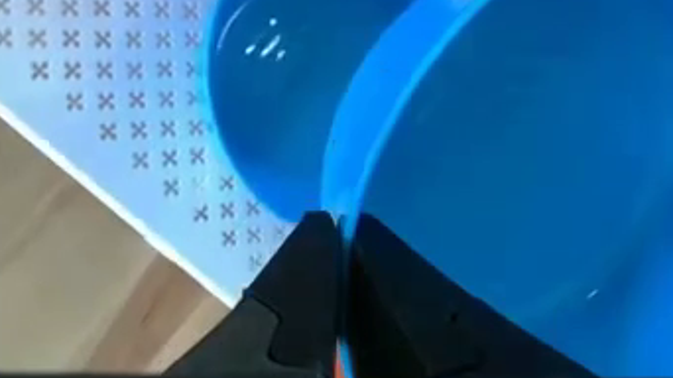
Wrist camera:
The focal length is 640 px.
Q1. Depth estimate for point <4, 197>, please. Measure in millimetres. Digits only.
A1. 354

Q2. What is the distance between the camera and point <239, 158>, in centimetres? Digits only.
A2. 25.0

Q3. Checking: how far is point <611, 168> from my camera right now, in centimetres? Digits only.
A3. 15.6

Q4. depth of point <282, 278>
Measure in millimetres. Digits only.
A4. 80

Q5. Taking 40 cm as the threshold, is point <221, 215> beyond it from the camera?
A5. no

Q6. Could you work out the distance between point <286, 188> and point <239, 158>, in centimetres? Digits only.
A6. 2.5

